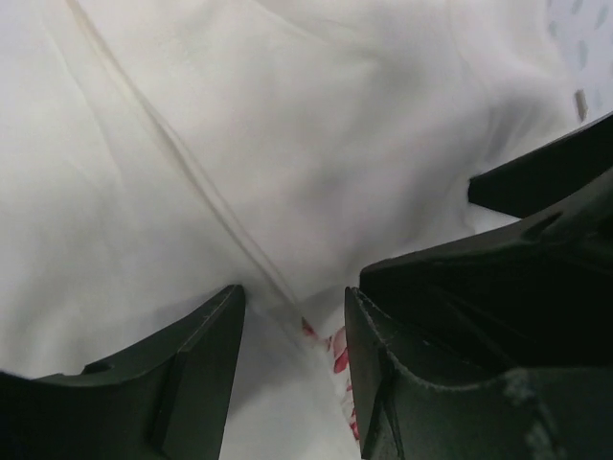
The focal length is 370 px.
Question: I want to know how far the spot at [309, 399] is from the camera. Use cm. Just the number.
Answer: 16.5

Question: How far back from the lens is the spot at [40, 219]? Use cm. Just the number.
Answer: 12.0

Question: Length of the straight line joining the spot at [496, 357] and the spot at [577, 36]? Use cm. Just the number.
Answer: 23.3

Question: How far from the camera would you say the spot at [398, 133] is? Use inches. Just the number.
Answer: 6.9

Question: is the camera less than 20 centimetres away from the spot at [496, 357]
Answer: yes

